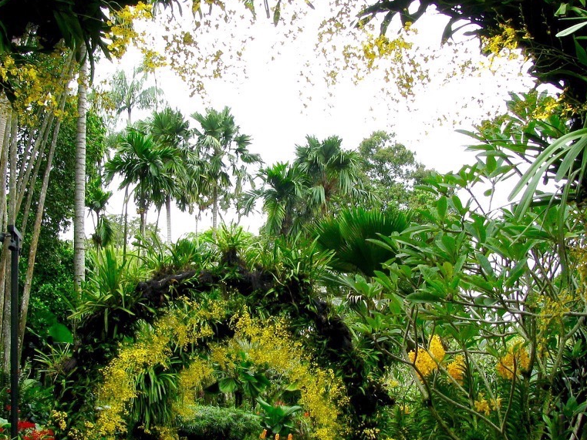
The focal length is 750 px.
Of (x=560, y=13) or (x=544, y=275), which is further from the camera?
(x=544, y=275)

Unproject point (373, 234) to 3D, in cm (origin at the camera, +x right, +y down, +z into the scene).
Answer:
(81, 16, 765)

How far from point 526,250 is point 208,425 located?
14.5 meters

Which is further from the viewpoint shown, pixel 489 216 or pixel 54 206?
pixel 54 206

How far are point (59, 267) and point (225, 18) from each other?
1594 cm

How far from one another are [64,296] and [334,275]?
271cm

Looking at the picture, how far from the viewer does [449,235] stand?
14.8 feet

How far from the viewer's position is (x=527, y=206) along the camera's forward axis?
266 centimetres

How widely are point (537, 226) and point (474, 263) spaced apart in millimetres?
693

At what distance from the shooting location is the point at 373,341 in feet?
21.9

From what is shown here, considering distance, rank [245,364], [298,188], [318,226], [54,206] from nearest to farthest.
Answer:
[318,226]
[245,364]
[54,206]
[298,188]

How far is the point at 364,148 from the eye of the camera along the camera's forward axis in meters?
31.4

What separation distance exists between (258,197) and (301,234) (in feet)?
60.7

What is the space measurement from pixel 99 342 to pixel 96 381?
0.35 meters

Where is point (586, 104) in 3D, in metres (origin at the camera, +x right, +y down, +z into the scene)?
(1.09, -0.43, 2.89)

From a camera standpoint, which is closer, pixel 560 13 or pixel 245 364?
pixel 560 13

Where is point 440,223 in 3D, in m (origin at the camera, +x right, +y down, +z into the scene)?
(0.92, 0.03, 4.76)

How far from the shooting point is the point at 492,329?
5.59 metres

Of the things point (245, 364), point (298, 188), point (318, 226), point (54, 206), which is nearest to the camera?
point (318, 226)

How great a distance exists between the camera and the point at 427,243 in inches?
199

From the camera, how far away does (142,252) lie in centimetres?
783

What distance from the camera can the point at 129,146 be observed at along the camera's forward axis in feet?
68.5

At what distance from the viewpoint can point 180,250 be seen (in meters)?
7.04
